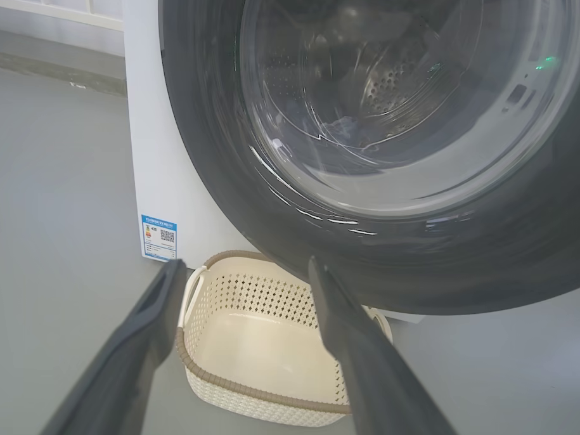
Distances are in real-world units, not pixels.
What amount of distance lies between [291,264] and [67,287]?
0.41 meters

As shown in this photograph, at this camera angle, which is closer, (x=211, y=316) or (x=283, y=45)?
(x=283, y=45)

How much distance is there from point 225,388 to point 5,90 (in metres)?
1.08

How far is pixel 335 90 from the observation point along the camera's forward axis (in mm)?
396

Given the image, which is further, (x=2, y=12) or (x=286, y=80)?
(x=2, y=12)

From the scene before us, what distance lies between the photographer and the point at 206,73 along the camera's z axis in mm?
334

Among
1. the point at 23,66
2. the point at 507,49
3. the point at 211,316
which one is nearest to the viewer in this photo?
the point at 507,49

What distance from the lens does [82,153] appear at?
2.366ft

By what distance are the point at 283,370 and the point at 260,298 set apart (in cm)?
12.0

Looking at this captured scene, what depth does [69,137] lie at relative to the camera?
2.442 feet

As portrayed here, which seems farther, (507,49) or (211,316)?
(211,316)

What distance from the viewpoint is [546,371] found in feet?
2.11

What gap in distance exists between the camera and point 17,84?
84.8 cm

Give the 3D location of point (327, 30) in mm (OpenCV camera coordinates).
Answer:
(44, -215, 355)

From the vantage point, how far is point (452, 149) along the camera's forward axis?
1.370ft

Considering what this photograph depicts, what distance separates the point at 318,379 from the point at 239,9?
53.3 centimetres

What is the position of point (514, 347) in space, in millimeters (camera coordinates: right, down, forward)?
(459, 267, 669)

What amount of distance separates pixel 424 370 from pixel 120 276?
571 mm

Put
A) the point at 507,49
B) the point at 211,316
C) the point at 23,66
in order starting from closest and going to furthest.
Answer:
the point at 507,49
the point at 211,316
the point at 23,66

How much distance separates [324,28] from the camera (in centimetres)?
35.4

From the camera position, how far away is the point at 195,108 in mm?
352

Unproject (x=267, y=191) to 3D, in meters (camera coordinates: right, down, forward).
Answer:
(-0.029, -0.032, 0.401)

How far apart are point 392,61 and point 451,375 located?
1.761 ft
